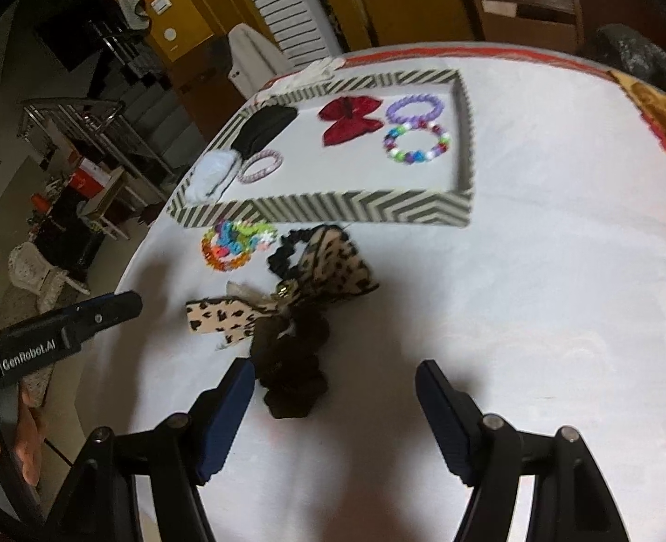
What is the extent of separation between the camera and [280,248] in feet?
0.78

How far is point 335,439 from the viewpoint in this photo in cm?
15.2

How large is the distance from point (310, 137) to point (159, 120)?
283.3 centimetres

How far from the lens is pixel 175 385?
21.5cm

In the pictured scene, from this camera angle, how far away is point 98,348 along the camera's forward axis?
0.978 feet

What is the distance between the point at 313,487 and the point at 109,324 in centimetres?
16.4

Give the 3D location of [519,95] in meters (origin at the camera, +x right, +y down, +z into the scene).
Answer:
(0.241, -0.233, 0.259)

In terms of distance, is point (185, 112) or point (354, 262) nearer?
point (354, 262)

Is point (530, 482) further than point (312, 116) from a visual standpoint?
No

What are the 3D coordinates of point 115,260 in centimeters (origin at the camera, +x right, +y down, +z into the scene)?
(-204.1, -13.7, 211.5)

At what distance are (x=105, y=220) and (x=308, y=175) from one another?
266.6 cm

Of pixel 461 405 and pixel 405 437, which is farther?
pixel 405 437

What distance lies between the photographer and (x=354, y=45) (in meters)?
0.84

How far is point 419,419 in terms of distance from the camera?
5.62 inches

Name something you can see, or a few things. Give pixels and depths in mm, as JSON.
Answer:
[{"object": "leopard-print bow", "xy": [326, 273], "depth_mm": 169}, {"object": "brown scrunchie", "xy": [293, 367], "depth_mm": 168}]

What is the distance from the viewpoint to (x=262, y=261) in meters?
0.25

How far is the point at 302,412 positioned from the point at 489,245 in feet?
0.56

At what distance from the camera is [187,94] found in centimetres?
91.0
